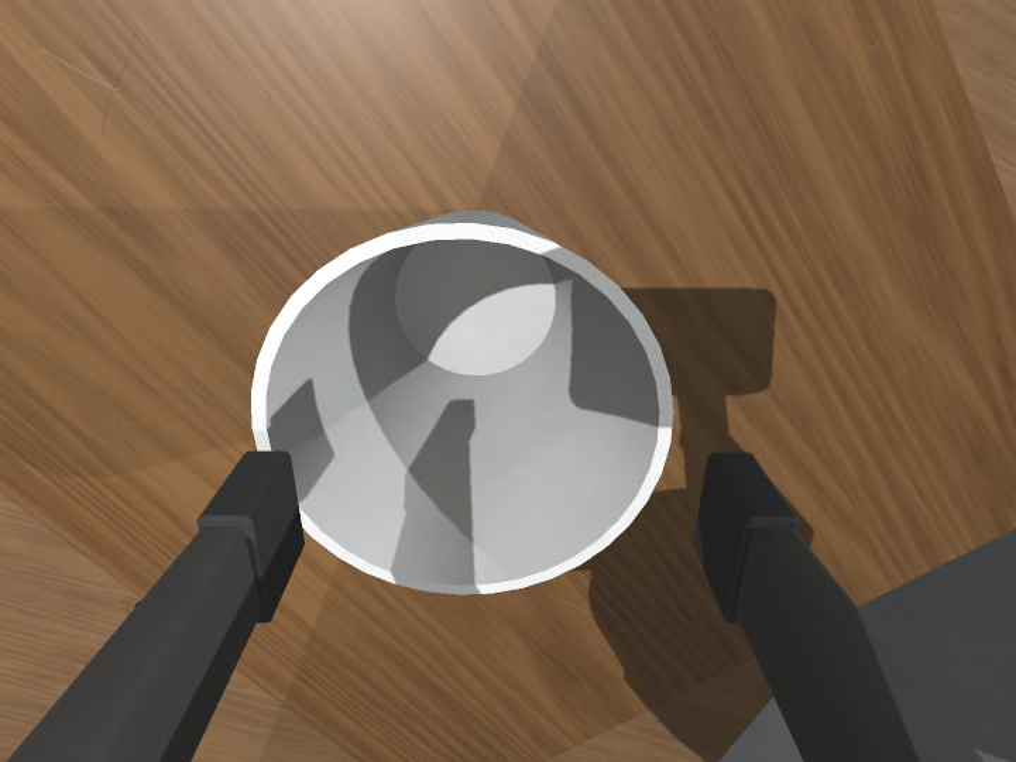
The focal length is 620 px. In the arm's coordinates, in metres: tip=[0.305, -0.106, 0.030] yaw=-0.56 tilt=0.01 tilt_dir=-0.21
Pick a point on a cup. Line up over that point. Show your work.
Cup: pixel (464, 405)
Where the gripper would land: (496, 290)
Offset right in the picture ≈ -0.011 m
Offset up in the picture ≈ -0.035 m
Picture right, in the arm's axes = (cos(yaw), sin(yaw)) = (cos(-0.56), sin(-0.56)) = (0.847, -0.531)
Picture up, in the arm's axes = (-sin(yaw), cos(yaw)) = (0.531, 0.847)
Move = offset right × picture right + offset up × picture up = -0.011 × (0.847, -0.531) + (-0.035) × (0.531, 0.847) = (-0.028, -0.024) m
Target = tip + move = (0.305, -0.106) + (-0.028, -0.024) = (0.277, -0.130) m
Distance to move = √((-0.028)² + (-0.024)²) = 0.037 m
Lined up before the move (within 0.02 m)? 0.037 ≥ 0.02, so no
